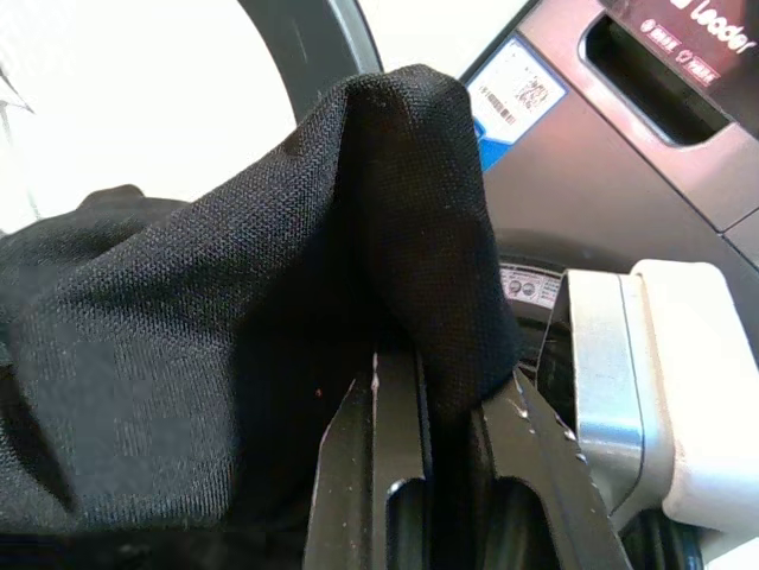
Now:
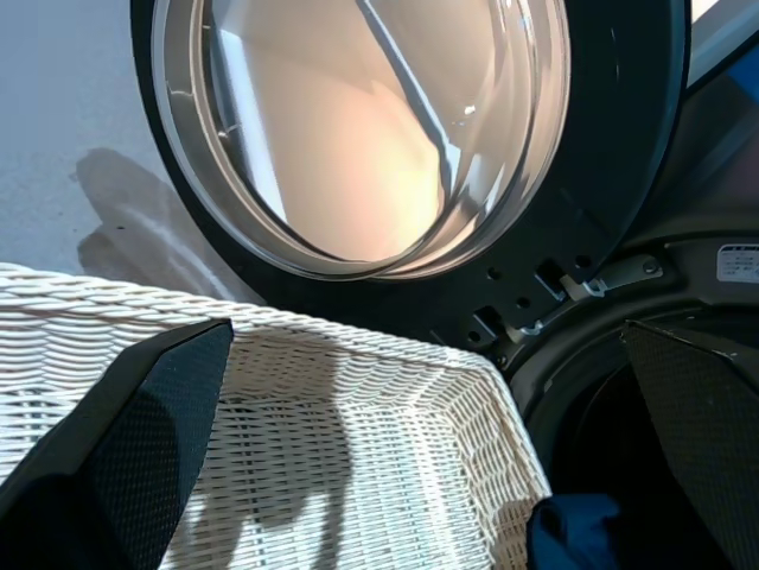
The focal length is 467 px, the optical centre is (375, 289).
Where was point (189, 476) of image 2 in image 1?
on the gripper
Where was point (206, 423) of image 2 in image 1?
on the gripper
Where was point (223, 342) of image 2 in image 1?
on the gripper
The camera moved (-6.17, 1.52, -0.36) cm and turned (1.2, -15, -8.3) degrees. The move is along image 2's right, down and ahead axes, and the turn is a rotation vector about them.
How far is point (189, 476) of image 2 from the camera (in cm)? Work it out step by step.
Match in image 1: it moves with the camera, so can't triangulate
Depth ≈ 8.6 cm
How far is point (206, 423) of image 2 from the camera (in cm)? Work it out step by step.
Match in image 1: it moves with the camera, so can't triangulate
Depth ≈ 9.4 cm
